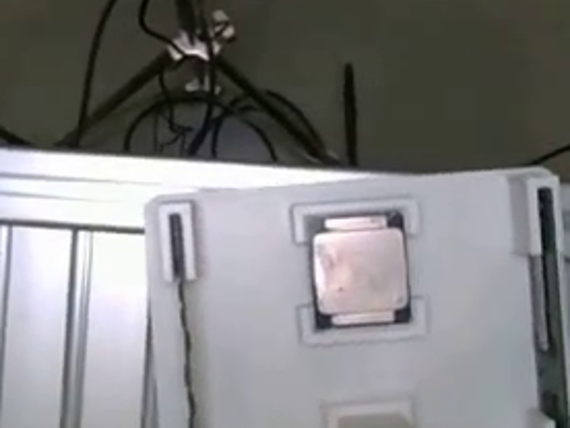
Hey, how wide's the processor chip seen at (360, 253)? Give it in cm. Answer: 4.3 cm.
the depth at the processor chip seen at (360, 253)? Give it in cm. Answer: 37.3 cm.
